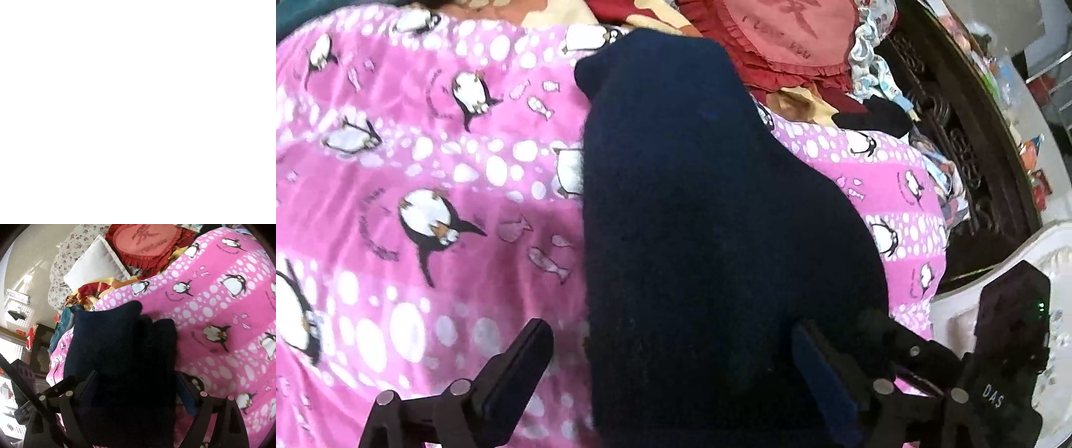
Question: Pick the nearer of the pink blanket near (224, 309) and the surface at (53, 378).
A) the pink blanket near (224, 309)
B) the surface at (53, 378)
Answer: A) the pink blanket near (224, 309)

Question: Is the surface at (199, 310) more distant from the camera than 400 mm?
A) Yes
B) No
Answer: B) No

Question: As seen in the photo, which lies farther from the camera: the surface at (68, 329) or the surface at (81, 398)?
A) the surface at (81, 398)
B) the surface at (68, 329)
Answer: B) the surface at (68, 329)

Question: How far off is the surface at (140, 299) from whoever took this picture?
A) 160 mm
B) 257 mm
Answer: B) 257 mm

